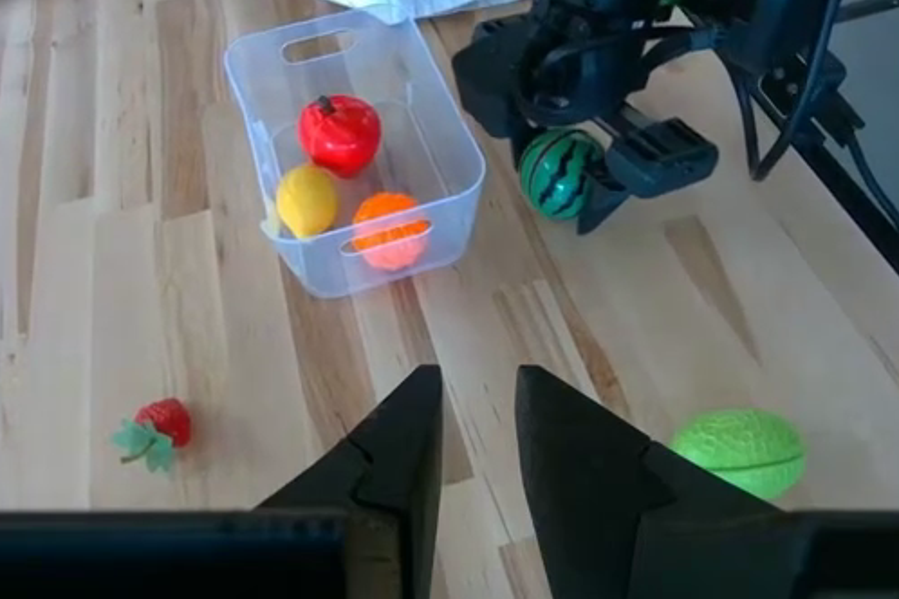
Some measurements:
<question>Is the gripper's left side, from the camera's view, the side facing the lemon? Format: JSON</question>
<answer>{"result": "yes"}</answer>
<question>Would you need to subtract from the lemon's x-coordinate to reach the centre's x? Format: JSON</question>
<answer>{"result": "no"}</answer>
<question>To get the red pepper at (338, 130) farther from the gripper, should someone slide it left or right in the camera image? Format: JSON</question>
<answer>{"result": "left"}</answer>
